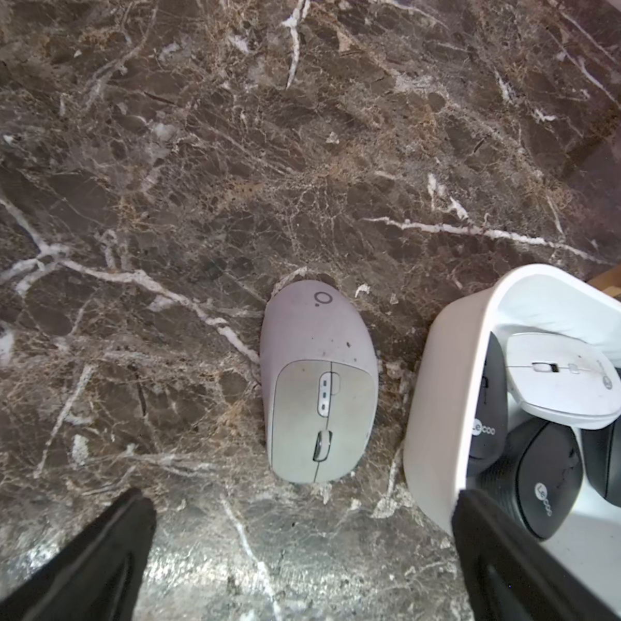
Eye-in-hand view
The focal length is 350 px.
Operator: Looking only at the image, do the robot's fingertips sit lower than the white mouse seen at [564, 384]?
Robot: Yes.
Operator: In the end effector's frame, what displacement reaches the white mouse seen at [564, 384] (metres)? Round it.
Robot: right: 0.18 / down: 0.06 / forward: 0.13
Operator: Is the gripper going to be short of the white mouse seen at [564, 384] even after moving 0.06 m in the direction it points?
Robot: Yes.
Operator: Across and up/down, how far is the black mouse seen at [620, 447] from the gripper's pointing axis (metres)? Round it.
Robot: right: 0.23 / down: 0.11
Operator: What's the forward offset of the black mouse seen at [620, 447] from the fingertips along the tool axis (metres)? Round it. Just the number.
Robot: 0.12
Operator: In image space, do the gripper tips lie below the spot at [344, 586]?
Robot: No.
